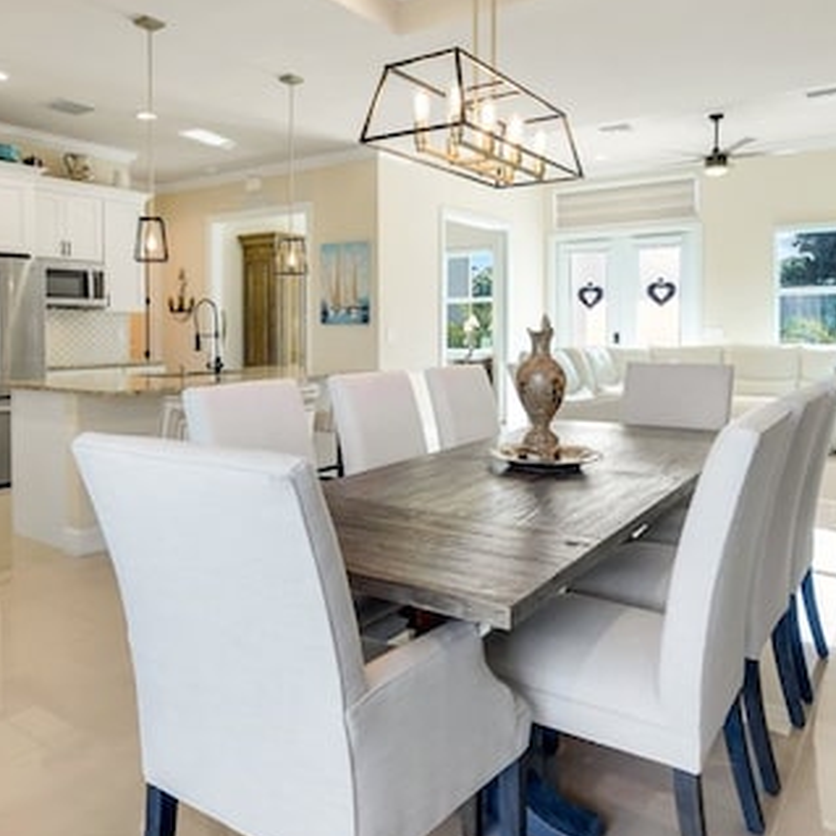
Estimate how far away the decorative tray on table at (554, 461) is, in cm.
242.1
